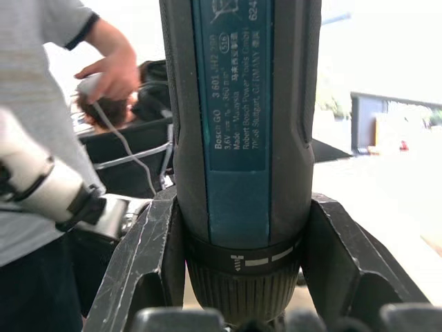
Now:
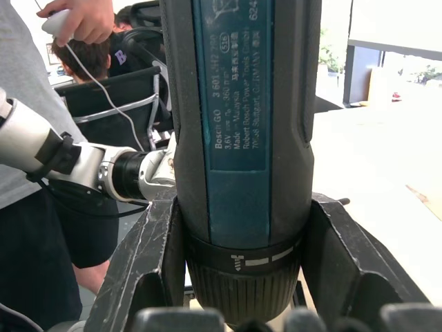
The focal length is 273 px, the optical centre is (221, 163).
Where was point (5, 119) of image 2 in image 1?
[46, 175]
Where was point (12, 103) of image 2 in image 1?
[52, 161]
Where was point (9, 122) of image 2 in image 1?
[49, 177]
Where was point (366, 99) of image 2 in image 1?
[373, 143]
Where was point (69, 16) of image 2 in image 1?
[101, 78]
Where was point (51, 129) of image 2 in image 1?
[83, 183]
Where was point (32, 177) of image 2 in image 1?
[61, 227]
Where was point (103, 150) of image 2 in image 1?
[127, 202]
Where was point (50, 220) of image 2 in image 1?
[64, 269]
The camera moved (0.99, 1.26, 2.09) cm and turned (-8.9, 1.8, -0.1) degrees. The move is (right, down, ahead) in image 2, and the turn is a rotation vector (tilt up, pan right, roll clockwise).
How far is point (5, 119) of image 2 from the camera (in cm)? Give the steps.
In image 1: (46, 175)
Lens distortion: too large to triangulate
Depth by eye ≈ 25.6 cm
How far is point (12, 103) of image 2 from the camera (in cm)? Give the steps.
In image 1: (52, 161)
Lens distortion: too large to triangulate
Depth by eye ≈ 26.5 cm
